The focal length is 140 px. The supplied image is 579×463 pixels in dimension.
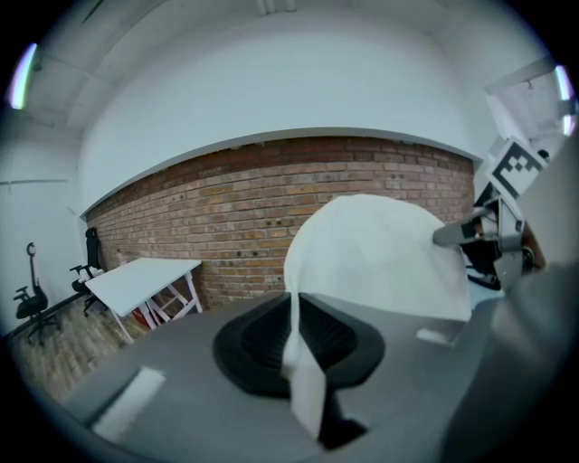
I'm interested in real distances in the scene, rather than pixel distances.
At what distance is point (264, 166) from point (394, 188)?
795 millimetres

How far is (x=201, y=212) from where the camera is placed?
0.782 meters

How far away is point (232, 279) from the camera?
848 mm

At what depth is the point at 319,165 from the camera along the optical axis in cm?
70.9

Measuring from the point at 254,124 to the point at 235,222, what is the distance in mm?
540

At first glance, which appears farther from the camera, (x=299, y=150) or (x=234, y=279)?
(x=234, y=279)

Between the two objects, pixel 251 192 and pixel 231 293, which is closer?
pixel 251 192

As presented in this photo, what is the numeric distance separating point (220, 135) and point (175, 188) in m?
0.517

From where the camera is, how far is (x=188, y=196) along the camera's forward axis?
76.8 cm

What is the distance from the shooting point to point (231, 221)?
782mm

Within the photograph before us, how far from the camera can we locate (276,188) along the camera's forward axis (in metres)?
0.740

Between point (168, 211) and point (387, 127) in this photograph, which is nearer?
point (387, 127)

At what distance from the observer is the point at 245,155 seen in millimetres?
714

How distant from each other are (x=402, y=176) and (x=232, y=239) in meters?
1.138

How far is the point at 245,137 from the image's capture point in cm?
58.0

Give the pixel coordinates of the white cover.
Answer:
(375, 258)

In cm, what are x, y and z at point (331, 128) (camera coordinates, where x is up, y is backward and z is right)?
(47.5, -56.2, 19.8)

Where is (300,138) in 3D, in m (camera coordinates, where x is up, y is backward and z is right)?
(0.495, -0.686, 0.057)
